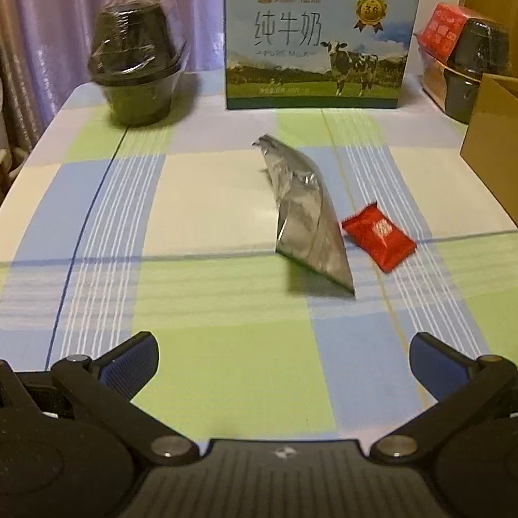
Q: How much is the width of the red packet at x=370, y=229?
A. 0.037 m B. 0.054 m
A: A.
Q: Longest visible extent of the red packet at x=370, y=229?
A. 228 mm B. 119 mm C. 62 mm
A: C.
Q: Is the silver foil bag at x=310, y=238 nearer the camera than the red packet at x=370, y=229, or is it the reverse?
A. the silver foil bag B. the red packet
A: A.
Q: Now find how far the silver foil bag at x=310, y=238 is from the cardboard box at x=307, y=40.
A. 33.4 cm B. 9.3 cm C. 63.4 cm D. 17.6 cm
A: A.
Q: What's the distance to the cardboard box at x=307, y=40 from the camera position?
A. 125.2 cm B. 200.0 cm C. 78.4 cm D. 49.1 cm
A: D.
